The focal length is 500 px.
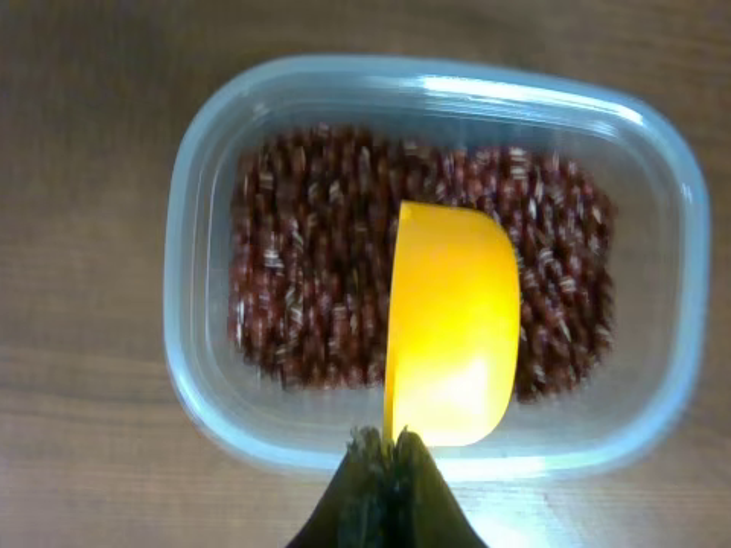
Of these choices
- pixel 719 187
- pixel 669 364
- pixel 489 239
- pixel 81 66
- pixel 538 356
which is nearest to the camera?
pixel 489 239

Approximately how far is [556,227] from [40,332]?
20.7cm

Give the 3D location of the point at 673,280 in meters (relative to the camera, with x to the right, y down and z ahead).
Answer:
(0.098, 0.002, 0.151)

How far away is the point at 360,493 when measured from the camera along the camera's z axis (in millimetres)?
67

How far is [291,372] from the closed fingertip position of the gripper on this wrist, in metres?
0.075

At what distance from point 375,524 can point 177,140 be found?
0.187 metres

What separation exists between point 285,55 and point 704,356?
0.788 feet

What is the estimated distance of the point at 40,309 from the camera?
8.13 inches

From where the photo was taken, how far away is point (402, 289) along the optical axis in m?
0.109

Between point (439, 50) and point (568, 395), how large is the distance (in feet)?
0.506

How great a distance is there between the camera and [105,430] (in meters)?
0.209

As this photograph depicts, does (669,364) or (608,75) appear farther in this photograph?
(608,75)

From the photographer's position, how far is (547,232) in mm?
177

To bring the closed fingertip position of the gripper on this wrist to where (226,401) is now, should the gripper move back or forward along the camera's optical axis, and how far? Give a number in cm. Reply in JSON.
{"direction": "forward", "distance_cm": 5.0}

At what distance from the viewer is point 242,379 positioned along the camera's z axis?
155 millimetres

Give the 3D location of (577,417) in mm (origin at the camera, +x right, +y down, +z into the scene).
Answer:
(73, 49, 164)

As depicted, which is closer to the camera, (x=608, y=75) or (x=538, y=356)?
(x=538, y=356)

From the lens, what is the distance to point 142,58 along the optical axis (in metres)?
0.208

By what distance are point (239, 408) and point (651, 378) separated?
5.07 inches

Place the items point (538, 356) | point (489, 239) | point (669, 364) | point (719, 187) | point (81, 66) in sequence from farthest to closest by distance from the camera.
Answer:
1. point (719, 187)
2. point (81, 66)
3. point (538, 356)
4. point (669, 364)
5. point (489, 239)

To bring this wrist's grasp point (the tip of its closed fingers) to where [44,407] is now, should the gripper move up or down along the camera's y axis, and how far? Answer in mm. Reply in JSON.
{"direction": "down", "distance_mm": 19}

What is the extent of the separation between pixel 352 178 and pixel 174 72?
100 mm

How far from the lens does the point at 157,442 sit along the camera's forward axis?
211 mm

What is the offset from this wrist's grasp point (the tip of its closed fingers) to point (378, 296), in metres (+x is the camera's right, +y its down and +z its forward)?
(-0.001, -0.027, 0.071)

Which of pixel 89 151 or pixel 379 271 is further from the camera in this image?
pixel 89 151

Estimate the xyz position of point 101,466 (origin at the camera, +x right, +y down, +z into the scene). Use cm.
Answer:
(-10.9, 8.0, 20.9)

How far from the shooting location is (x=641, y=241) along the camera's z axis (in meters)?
0.164
